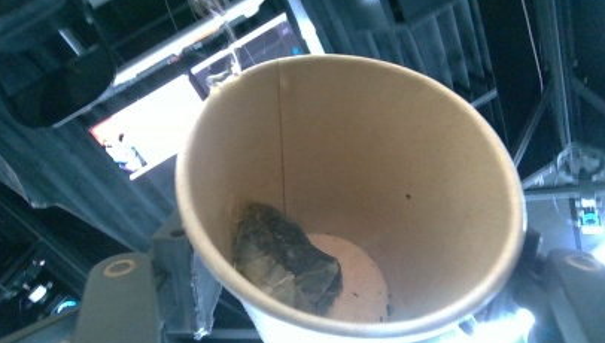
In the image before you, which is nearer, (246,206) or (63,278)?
(246,206)

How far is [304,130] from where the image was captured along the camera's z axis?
11.3 centimetres

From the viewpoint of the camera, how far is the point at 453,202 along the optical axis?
0.289 feet

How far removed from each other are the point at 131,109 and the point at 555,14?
7.234 feet

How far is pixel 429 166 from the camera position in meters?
0.095

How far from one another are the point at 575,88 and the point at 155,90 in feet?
7.438

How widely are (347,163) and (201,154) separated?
0.064 m

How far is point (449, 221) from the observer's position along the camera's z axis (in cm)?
8.9

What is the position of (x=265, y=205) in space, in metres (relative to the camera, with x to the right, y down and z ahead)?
(-0.014, 0.013, 0.127)

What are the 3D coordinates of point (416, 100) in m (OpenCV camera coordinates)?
(0.032, -0.020, 0.091)

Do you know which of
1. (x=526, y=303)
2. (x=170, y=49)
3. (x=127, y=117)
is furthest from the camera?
(x=127, y=117)

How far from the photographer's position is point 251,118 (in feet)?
0.307

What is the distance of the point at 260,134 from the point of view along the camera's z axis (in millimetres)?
101

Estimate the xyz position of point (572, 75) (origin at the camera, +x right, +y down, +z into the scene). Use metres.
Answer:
(1.423, -0.506, 1.697)

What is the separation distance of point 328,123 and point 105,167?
79.50 inches

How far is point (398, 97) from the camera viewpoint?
94 mm

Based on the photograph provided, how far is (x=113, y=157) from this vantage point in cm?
179.1

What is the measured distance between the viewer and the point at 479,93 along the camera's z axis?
2516mm

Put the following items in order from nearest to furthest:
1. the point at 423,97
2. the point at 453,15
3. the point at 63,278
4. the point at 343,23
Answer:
the point at 423,97 < the point at 63,278 < the point at 343,23 < the point at 453,15

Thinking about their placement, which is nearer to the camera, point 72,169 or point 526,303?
point 526,303

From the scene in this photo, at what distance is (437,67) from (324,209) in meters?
2.527

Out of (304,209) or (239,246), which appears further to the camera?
(304,209)

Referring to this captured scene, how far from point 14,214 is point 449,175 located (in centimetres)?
118.1
